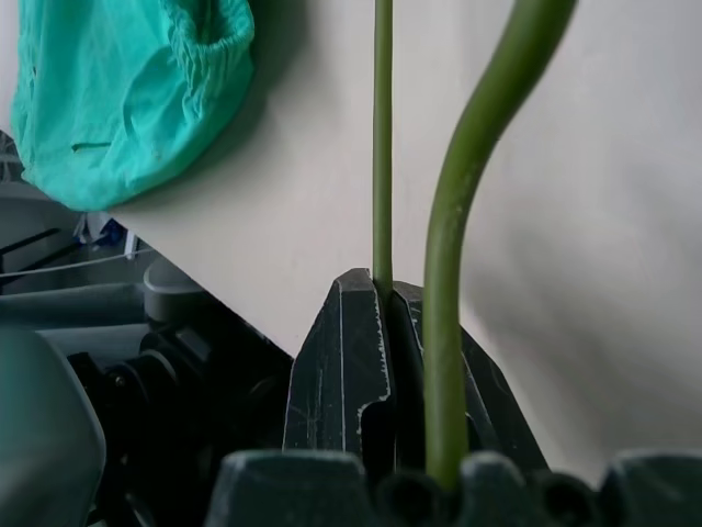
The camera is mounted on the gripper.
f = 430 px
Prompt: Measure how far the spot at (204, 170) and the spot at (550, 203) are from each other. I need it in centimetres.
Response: 15.3

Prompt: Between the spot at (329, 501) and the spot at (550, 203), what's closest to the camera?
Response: spot at (329, 501)

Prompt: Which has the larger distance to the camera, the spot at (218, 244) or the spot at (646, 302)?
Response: spot at (218, 244)

